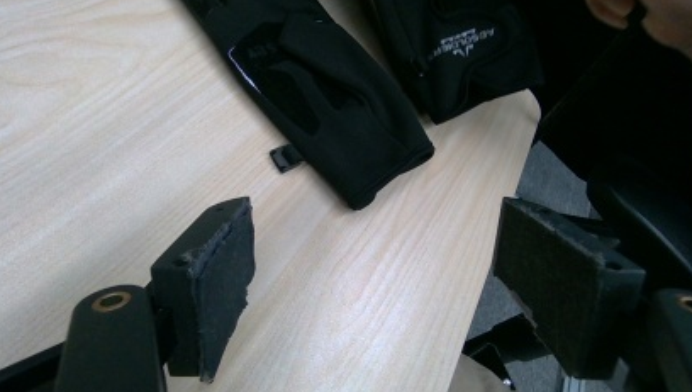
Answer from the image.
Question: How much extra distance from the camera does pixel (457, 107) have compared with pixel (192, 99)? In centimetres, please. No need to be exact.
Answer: 6 cm.

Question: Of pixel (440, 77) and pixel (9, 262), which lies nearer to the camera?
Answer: Pixel (9, 262).

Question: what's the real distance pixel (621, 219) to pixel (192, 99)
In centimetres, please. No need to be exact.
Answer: 30 cm.

